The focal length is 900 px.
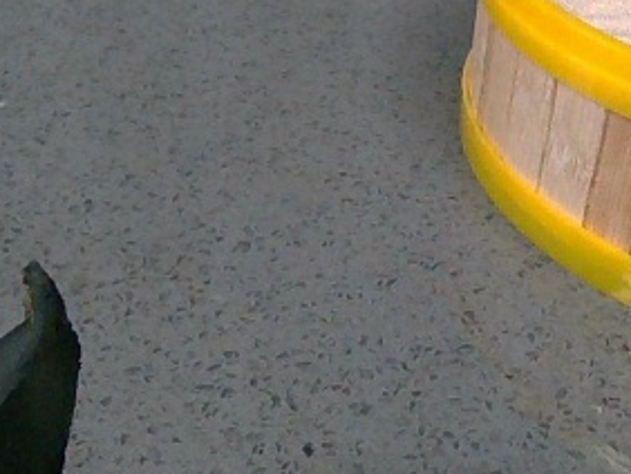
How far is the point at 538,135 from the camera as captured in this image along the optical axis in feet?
0.789

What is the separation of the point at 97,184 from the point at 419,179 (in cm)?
9.9

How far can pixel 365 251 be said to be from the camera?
25.1cm

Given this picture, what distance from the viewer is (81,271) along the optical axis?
243 mm

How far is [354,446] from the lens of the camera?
198mm

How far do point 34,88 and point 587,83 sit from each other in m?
0.200

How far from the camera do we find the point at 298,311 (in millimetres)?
232

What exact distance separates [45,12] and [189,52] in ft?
0.243

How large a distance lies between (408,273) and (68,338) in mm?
154

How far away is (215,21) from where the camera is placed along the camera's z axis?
371 mm

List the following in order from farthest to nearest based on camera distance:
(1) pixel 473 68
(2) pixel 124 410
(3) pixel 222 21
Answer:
(3) pixel 222 21, (1) pixel 473 68, (2) pixel 124 410

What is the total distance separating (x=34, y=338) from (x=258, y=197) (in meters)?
0.181

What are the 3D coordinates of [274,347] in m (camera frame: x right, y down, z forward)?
(-0.010, 0.026, 0.221)

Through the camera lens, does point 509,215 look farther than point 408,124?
No

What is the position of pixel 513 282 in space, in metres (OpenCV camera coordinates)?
(0.054, 0.012, 0.242)

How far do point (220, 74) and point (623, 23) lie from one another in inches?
5.83

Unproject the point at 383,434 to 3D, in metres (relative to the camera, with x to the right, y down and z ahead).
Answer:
(0.015, 0.043, 0.200)

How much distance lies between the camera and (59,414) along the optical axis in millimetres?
97

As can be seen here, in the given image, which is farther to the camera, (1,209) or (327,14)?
(327,14)

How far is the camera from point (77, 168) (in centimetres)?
28.2

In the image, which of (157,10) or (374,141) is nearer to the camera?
(374,141)

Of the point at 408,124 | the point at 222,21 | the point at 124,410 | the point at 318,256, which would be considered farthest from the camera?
the point at 222,21

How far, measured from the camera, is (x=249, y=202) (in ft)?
0.883
